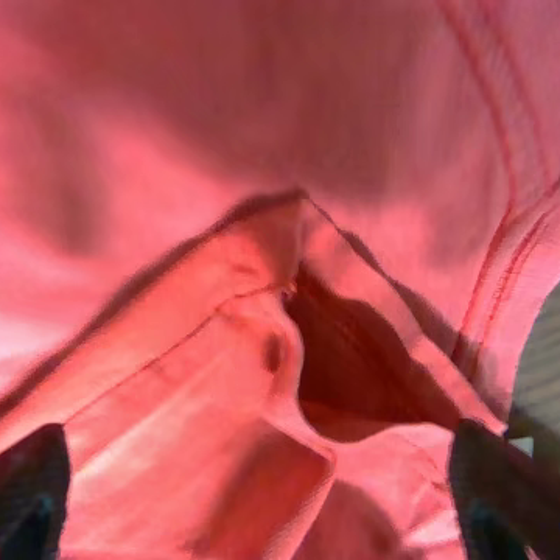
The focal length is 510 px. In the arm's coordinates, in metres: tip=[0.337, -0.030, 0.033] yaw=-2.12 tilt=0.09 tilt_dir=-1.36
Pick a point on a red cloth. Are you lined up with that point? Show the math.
Red cloth: at (19, 145)
Where the gripper would land: (244, 349)
Error right in the picture ≈ -0.052 m
Error up in the picture ≈ 0.054 m
Picture right, in the arm's axes = (cos(yaw), sin(yaw)) = (cos(-2.12), sin(-2.12)) = (-0.522, -0.853)
Picture up, in the arm's axes = (-sin(yaw), cos(yaw)) = (0.853, -0.522)
Move = error right × picture right + error up × picture up = -0.052 × (-0.522, -0.853) + 0.054 × (0.853, -0.522) = (0.073, 0.016) m
Target = tip + move = (0.337, -0.030) + (0.073, 0.016) = (0.410, -0.014) m
Distance to move = √(0.073² + 0.016²) = 0.075 m
Lined up (within 0.02 m)? 0.075 ≥ 0.02, so no
